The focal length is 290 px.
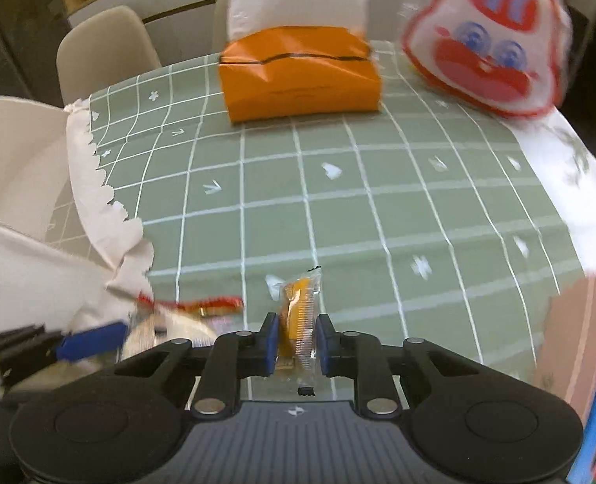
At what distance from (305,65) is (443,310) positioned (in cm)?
22.9

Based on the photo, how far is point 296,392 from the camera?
0.510 ft

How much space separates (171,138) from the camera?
27.9 centimetres

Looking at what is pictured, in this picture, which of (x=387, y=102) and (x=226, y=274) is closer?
(x=226, y=274)

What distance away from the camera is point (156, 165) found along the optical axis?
0.26 metres

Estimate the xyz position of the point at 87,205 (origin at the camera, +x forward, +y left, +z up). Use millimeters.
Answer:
(224, 199, 36)

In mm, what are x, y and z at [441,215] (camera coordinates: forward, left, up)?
(209, -112, 22)

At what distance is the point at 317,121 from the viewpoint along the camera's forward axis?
26.9 cm

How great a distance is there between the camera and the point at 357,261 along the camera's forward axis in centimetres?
19.5

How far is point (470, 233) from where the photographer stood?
0.654ft

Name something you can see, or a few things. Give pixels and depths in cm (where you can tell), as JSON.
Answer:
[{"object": "small orange snack packet", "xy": [299, 319]}, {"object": "cardboard box", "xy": [574, 339]}, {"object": "green checked tablecloth", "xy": [370, 205], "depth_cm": 21.7}]

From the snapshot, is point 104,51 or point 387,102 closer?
point 387,102

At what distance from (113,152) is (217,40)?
597 mm

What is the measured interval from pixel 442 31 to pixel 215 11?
0.68 metres

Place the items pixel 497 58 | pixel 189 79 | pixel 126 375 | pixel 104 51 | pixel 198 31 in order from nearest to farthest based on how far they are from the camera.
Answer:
1. pixel 126 375
2. pixel 497 58
3. pixel 189 79
4. pixel 104 51
5. pixel 198 31

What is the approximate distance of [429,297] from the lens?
0.18m

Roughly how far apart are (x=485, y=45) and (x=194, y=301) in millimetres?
370

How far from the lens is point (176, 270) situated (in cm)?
20.1
